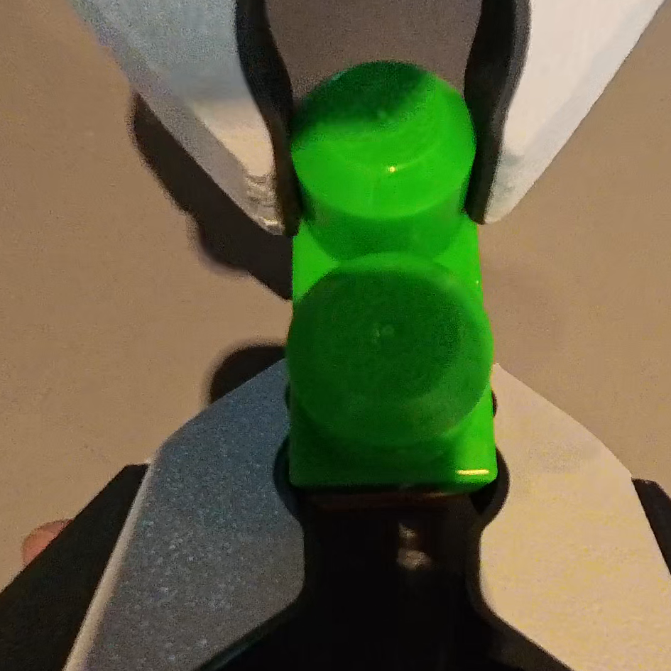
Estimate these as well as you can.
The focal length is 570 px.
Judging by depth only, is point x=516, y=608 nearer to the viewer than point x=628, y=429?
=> Yes.
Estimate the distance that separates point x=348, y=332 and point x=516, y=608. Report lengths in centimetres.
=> 4.0
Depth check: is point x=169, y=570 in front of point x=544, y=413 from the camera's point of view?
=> Yes.
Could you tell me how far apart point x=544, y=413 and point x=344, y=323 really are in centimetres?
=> 5.4
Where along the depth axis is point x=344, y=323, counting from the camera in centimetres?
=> 7.2
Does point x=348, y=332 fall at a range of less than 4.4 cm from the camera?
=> No.
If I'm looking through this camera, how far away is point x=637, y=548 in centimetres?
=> 7.4
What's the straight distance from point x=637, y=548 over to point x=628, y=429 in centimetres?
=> 7.5
